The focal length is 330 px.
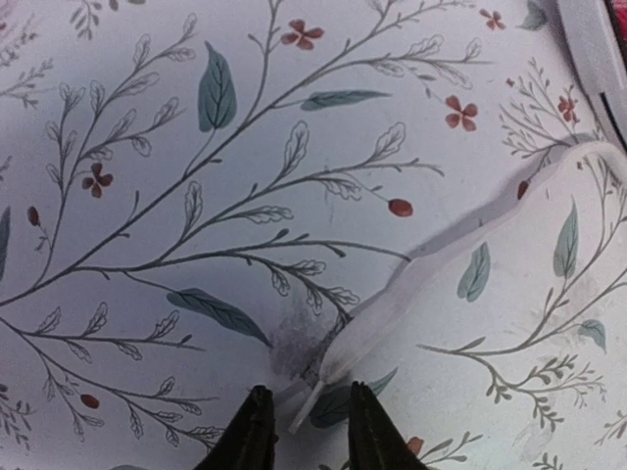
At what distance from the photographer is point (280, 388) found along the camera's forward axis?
0.096 m

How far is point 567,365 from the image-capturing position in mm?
100

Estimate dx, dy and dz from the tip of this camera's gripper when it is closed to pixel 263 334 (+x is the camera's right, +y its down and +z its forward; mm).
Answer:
(-15, -20, 3)

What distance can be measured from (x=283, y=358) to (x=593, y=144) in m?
0.153

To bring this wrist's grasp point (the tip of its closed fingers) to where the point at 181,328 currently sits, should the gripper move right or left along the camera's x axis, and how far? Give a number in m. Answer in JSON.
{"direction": "left", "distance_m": 0.040}

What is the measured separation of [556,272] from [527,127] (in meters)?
0.056

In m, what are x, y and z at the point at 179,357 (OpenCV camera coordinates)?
(-0.041, 0.040, 0.095)

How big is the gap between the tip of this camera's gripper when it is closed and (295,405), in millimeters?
17

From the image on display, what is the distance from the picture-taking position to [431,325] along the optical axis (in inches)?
3.90

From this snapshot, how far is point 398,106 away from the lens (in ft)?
0.338

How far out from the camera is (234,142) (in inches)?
3.93

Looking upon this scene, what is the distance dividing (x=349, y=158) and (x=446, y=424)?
0.097 metres

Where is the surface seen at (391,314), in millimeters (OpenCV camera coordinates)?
(25, 26, 99)

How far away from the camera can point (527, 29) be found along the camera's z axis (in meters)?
0.109

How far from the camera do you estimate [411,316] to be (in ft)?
0.325

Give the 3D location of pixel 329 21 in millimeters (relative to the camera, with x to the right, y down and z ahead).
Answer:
(7, -75, 104)

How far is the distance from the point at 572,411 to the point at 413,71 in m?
0.155

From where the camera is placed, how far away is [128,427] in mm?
92

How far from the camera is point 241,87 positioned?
101mm

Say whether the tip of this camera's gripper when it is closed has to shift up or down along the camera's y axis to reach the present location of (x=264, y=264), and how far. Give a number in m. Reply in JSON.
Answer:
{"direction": "up", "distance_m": 0.042}

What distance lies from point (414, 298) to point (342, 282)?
24mm

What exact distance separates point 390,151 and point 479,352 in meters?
0.074
